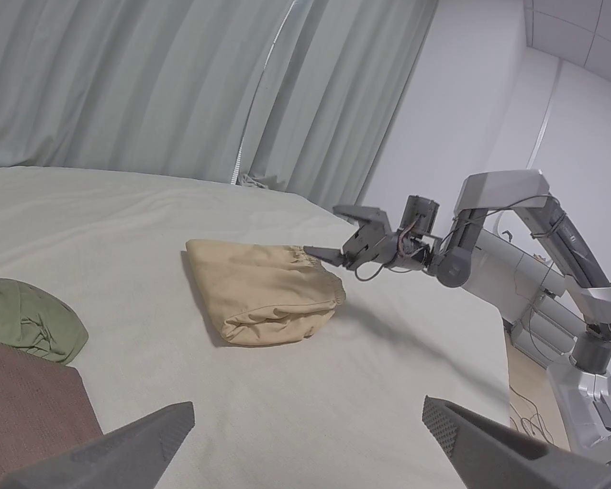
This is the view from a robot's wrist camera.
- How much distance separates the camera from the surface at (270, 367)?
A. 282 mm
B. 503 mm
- A
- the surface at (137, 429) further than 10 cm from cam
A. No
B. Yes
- A
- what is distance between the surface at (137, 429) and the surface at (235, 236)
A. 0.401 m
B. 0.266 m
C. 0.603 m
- C
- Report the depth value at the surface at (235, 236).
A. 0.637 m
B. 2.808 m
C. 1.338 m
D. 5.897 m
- A
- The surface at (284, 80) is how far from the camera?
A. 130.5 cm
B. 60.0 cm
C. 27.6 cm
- A
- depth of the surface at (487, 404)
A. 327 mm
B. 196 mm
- A
